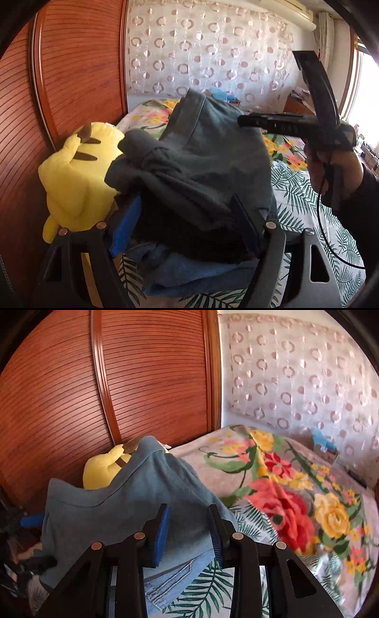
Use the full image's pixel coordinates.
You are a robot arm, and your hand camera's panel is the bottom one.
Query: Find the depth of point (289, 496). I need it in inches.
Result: 21.5 inches.
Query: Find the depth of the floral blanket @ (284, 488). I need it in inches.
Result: 23.2 inches.
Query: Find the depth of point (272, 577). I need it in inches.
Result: 2.0 inches.
